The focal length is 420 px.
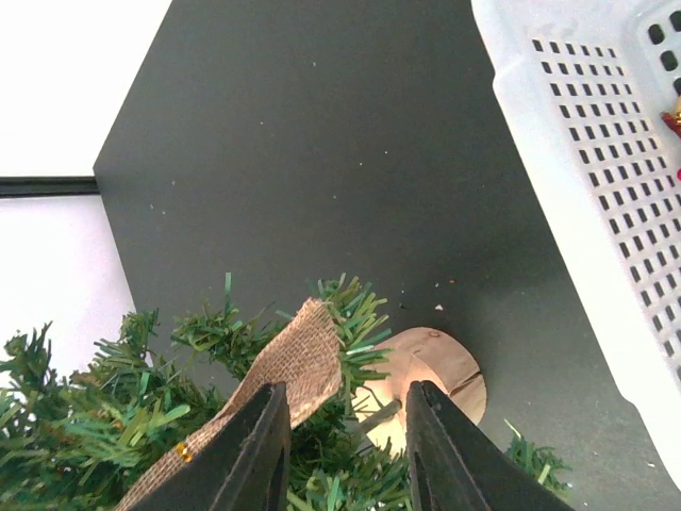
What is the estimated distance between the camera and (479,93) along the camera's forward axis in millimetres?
282

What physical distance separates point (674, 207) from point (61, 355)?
2.741 feet

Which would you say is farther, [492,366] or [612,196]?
[492,366]

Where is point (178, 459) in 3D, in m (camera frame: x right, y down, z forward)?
(-0.050, 0.064, 0.130)

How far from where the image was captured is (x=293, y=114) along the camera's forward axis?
407 mm

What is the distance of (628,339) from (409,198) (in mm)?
200

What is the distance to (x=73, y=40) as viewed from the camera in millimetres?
530

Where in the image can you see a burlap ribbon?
[284,374]

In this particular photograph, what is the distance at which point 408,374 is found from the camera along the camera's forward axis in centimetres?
29.6

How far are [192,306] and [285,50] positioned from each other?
1.243 feet

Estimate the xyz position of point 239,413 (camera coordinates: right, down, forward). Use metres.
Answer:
(-0.017, 0.028, 0.074)

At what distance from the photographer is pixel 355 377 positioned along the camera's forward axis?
0.160 m

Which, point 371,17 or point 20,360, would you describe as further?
point 371,17

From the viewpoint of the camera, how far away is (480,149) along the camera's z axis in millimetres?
288

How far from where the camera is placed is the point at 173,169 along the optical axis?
1.916ft

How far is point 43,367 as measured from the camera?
15.5 centimetres

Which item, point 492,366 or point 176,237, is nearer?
point 492,366

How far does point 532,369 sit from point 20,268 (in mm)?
810
